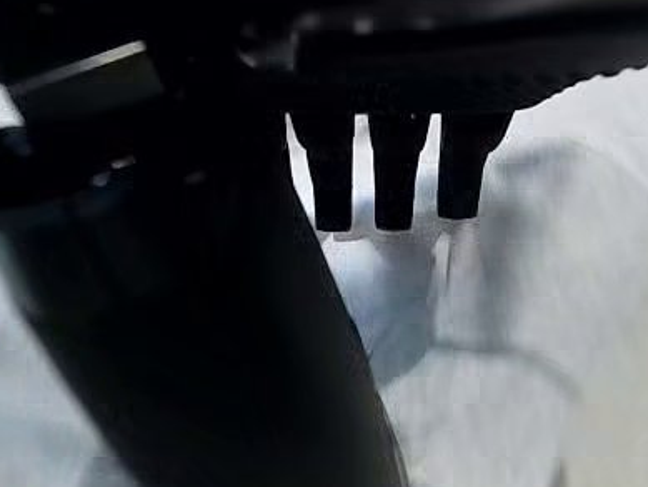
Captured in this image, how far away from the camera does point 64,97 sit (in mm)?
51

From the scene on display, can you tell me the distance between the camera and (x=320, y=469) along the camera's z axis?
0.066m

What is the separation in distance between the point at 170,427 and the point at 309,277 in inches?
0.94

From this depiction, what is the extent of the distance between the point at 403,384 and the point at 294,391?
0.141 metres

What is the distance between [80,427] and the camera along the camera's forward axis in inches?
7.82

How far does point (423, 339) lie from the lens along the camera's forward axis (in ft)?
0.650

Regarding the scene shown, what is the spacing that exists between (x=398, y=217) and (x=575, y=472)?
0.114m

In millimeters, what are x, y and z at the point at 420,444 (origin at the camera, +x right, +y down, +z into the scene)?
(36, 74, 186)

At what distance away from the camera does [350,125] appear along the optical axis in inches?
4.87

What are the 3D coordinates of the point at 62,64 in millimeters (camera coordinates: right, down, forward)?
(-26, -18, 51)

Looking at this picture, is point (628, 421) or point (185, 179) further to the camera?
point (628, 421)

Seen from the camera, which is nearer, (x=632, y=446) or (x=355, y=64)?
(x=355, y=64)

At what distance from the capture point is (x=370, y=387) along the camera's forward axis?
0.075 meters

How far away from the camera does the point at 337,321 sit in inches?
2.69

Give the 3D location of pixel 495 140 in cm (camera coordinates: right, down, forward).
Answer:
(4.8, -2.8, 13.7)

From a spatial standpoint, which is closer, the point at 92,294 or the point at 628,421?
the point at 92,294

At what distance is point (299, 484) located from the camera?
6.5 centimetres

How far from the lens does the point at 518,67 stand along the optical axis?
2.64 inches

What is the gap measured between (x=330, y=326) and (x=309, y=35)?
0.036m

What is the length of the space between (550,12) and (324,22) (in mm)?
27

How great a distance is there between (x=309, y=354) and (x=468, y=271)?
15.7 cm
